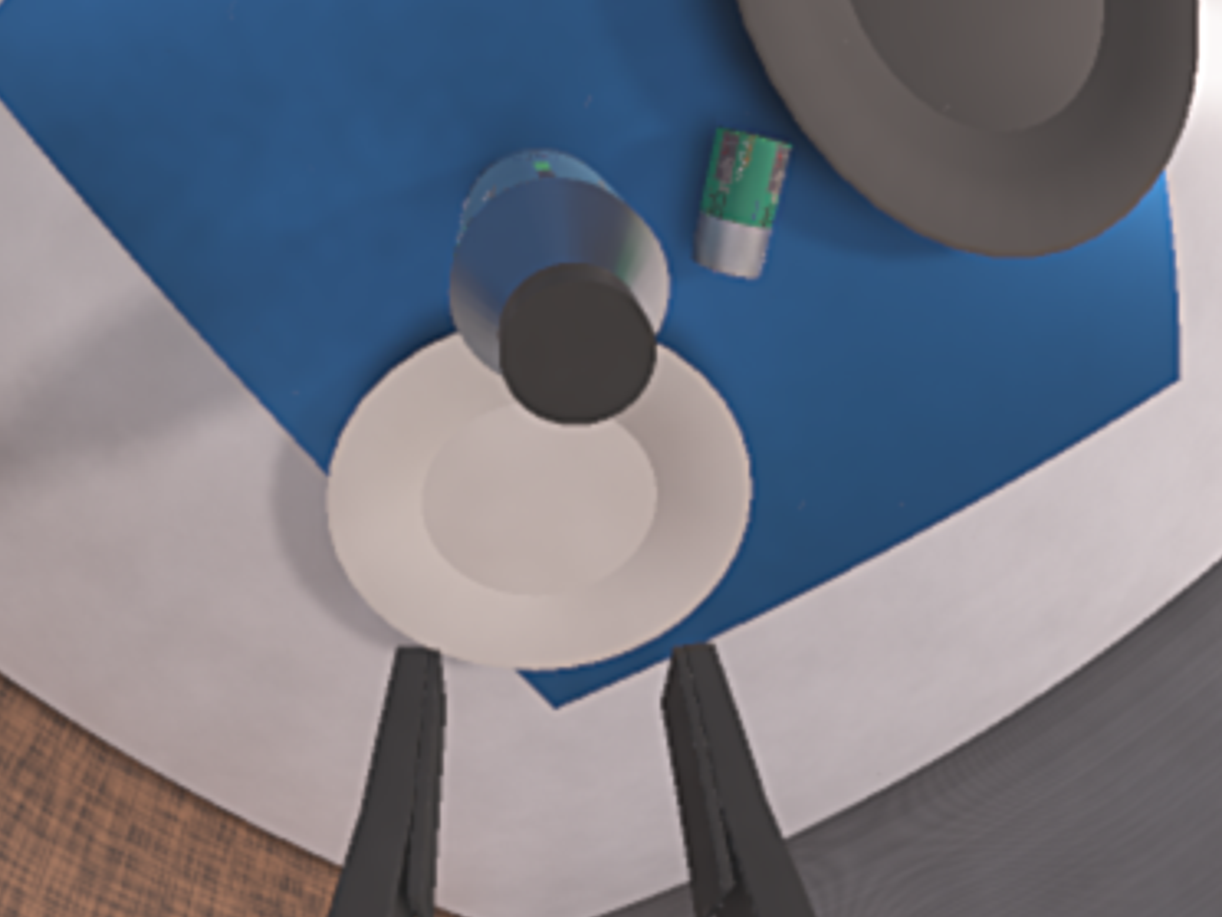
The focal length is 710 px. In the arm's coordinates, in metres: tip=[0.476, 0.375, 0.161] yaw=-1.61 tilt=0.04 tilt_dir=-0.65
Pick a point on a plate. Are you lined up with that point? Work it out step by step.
Plate: at (533, 511)
Going straight down, the gripper lands at: (520, 331)
Error right in the picture ≈ 0.006 m
Error up in the picture ≈ -0.087 m
Picture right, in the arm's axes = (cos(yaw), sin(yaw)) = (cos(-1.61), sin(-1.61)) = (-0.039, -0.999)
Picture up, in the arm's axes = (-sin(yaw), cos(yaw)) = (0.999, -0.039)
Move = error right × picture right + error up × picture up = 0.006 × (-0.039, -0.999) + (-0.087) × (0.999, -0.039) = (-0.087, -0.003) m
New position = tip + move = (0.476, 0.375) + (-0.087, -0.003) = (0.389, 0.372) m
Distance to move = √((-0.087)² + (-0.003)²) = 0.087 m
Lined up (within 0.02 m)? 0.087 ≥ 0.02, so no
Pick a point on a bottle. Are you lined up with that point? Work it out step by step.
Bottle: at (563, 310)
Going straight down, the gripper lands at: (520, 331)
Error right in the picture ≈ 0.003 m
Error up in the picture ≈ 0.048 m
Picture right, in the arm's axes = (cos(yaw), sin(yaw)) = (cos(-1.61), sin(-1.61)) = (-0.039, -0.999)
Picture up, in the arm's axes = (-sin(yaw), cos(yaw)) = (0.999, -0.039)
Move = error right × picture right + error up × picture up = 0.003 × (-0.039, -0.999) + 0.048 × (0.999, -0.039) = (0.048, -0.005) m
New position = tip + move = (0.476, 0.375) + (0.048, -0.005) = (0.524, 0.370) m
Distance to move = √(0.048² + (-0.005)²) = 0.048 m
Lined up (within 0.02 m)? 0.048 ≥ 0.02, so no
